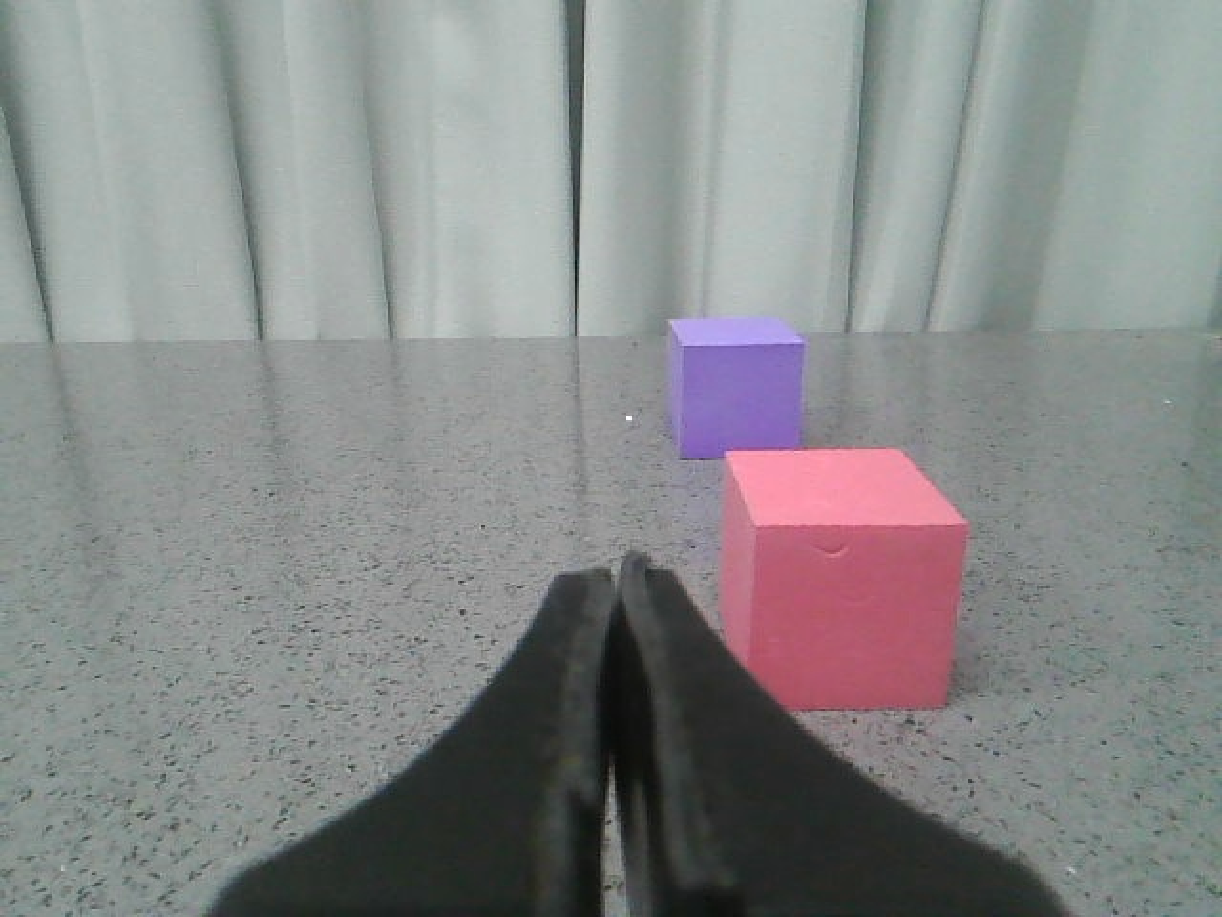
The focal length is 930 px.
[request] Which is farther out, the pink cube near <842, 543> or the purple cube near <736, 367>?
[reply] purple cube
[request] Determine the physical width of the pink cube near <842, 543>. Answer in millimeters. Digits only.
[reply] 76
